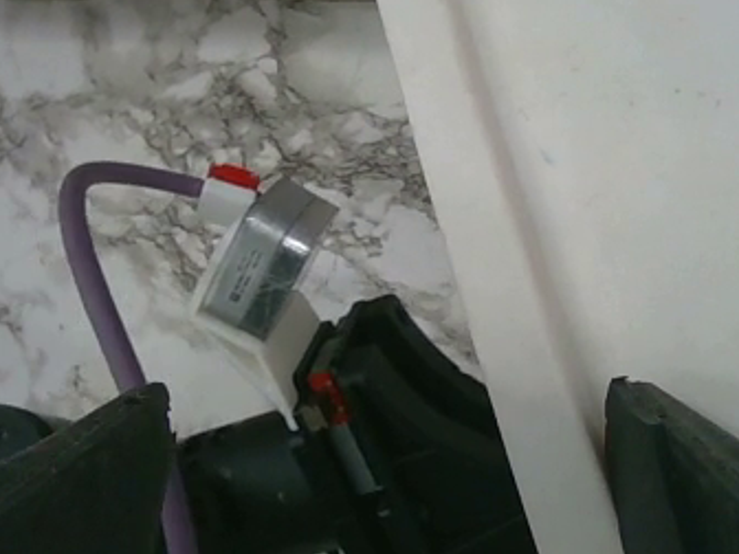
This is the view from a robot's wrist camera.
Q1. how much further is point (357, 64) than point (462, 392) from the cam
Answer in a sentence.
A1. Taking point (462, 392) as the reference, point (357, 64) is farther away by 19.1 cm.

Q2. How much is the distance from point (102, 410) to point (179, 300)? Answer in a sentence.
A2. The vector from point (102, 410) to point (179, 300) has a length of 40.8 cm.

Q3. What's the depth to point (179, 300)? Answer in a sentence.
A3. Point (179, 300) is at a depth of 53.2 cm.

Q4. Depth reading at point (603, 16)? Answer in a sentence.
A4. Along the camera's viewing axis, point (603, 16) is 16.9 cm out.

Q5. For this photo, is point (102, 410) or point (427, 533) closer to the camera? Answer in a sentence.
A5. Between point (102, 410) and point (427, 533), the one closer to the camera is point (102, 410).

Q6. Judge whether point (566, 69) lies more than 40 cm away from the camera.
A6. nope

